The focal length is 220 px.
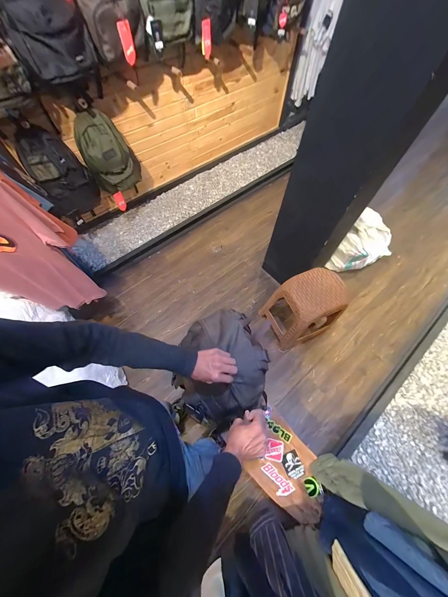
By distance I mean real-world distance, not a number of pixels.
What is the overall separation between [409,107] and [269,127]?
1.578 metres

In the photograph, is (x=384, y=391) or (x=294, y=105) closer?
(x=384, y=391)

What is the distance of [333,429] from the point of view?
1236 mm

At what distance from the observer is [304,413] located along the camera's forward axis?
50.47 inches

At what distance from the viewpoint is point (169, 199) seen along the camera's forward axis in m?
1.926

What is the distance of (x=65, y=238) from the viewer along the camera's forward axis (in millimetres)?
840

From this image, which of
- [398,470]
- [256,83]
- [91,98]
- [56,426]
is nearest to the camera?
[56,426]

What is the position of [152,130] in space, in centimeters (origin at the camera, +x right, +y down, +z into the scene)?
(-48.8, -114.3, 150.1)

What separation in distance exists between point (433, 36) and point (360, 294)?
1.243m

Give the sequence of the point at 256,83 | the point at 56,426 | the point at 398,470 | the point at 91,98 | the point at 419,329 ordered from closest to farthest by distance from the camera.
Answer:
1. the point at 56,426
2. the point at 398,470
3. the point at 91,98
4. the point at 419,329
5. the point at 256,83

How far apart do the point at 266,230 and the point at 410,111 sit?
3.678 ft

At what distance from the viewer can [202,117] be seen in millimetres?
1641

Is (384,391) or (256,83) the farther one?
(256,83)

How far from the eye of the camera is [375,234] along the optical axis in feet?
5.089

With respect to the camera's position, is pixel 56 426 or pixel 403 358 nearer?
pixel 56 426

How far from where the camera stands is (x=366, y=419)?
1215mm

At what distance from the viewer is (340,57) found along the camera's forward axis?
702 millimetres

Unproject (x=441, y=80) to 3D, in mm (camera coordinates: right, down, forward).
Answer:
(699, -700, 709)

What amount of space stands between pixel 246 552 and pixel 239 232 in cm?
182.4

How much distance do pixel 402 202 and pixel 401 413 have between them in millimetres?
1822

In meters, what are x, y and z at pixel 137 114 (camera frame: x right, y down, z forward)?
(-0.533, -1.133, 1.357)

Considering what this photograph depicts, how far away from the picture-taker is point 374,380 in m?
1.367

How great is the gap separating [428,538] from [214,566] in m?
0.643
